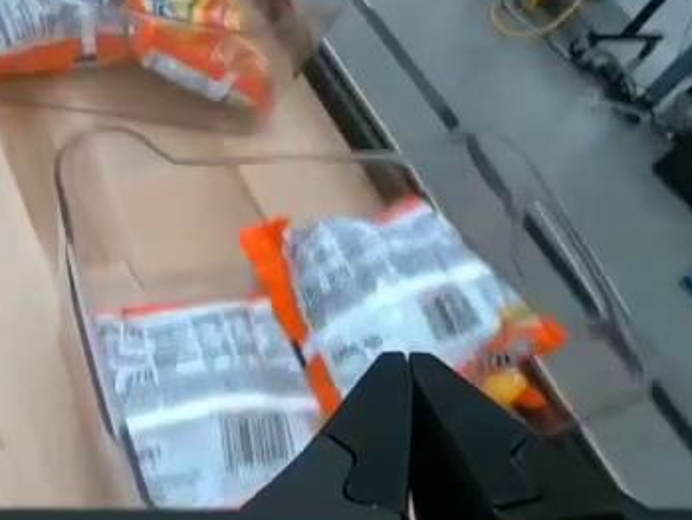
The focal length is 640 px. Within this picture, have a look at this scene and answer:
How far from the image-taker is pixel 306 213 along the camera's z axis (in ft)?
1.418

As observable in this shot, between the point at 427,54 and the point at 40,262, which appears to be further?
the point at 427,54

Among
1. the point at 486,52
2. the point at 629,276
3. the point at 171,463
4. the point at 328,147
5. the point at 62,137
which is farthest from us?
the point at 486,52

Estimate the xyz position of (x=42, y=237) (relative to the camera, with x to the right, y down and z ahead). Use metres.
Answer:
(-0.161, -0.012, 0.340)

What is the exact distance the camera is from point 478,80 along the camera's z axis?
2440 mm

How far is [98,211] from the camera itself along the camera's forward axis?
0.363 m

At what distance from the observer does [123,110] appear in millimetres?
409

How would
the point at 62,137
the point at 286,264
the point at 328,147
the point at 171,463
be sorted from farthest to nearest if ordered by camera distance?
the point at 328,147, the point at 62,137, the point at 286,264, the point at 171,463

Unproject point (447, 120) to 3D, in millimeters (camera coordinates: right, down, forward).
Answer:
(340, -470, 2180)

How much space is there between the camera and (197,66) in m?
0.398

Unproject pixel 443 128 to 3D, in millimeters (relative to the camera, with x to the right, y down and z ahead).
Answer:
(322, -437, 2148)

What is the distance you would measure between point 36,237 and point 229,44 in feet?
0.536

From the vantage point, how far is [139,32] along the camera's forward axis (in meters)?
0.368

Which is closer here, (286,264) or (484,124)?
(286,264)

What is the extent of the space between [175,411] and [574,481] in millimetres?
225

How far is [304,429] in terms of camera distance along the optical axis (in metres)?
0.284

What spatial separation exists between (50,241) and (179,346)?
109mm

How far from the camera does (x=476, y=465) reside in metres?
0.067

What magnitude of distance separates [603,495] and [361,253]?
0.813 feet

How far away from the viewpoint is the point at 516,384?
0.359 meters

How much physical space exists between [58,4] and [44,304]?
16.9 centimetres

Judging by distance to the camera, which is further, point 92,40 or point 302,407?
point 92,40

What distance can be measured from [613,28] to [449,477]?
10.937ft
